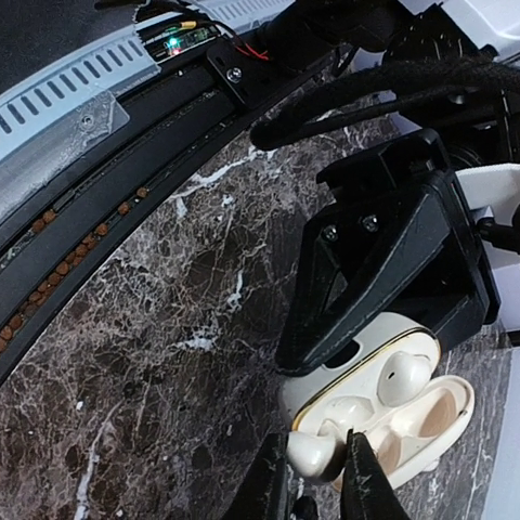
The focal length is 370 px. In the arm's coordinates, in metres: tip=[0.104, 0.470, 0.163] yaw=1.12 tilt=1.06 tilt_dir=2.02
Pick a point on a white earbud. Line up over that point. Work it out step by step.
White earbud: pixel (406, 373)
Where the gripper would land: (315, 449)
Offset right in the image ≈ 0.017 m
Offset up in the image ≈ 0.022 m
Image right, in the arm's axes = (cos(yaw), sin(yaw)) = (cos(1.12), sin(1.12)) = (0.436, 0.900)
Image up, in the arm's axes = (-sin(yaw), cos(yaw)) = (-0.900, 0.436)
Move = offset right × image right + offset up × image up = 0.017 × (0.436, 0.900) + 0.022 × (-0.900, 0.436) = (-0.012, 0.025) m
Goal = tip + move = (0.104, 0.470) + (-0.012, 0.025) = (0.092, 0.495) m
Length of the move = √((-0.012)² + 0.025²) = 0.028 m
Lined up to begin with (within 0.02 m)? 0.028 ≥ 0.02, so no
